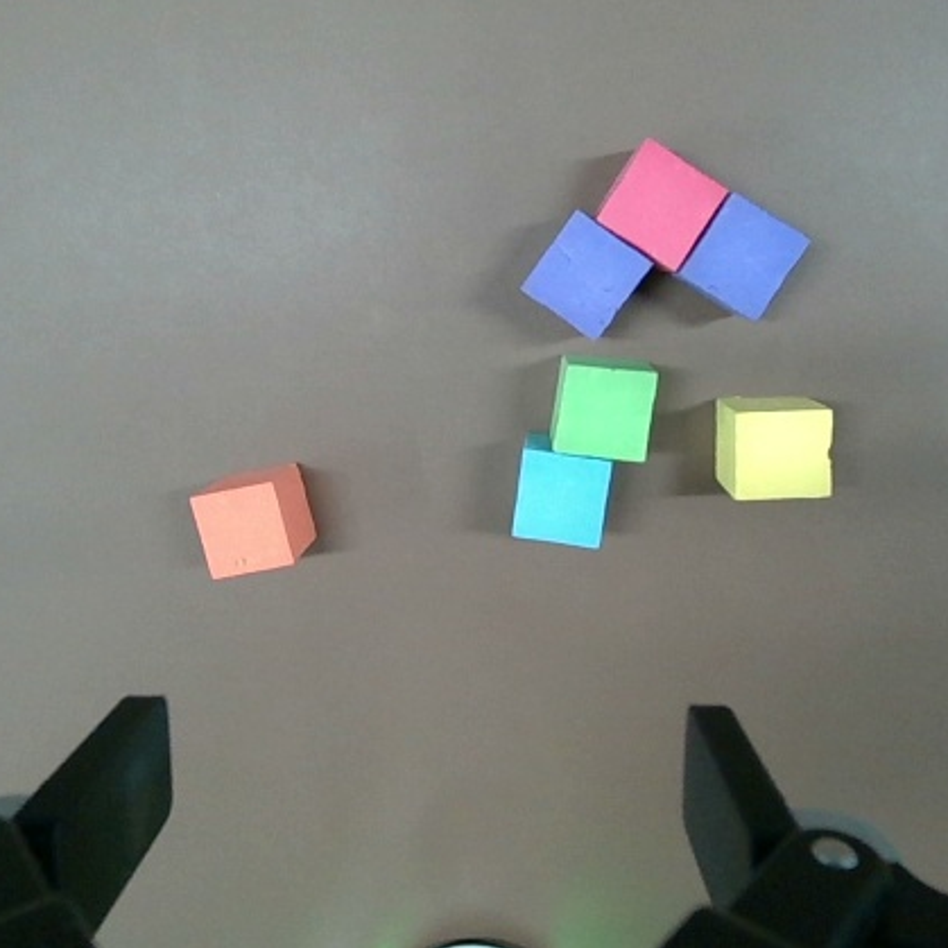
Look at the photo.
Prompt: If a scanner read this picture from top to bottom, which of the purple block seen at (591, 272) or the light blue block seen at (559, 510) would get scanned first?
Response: the purple block

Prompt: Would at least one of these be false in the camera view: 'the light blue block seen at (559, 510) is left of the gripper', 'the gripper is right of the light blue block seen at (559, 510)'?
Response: yes

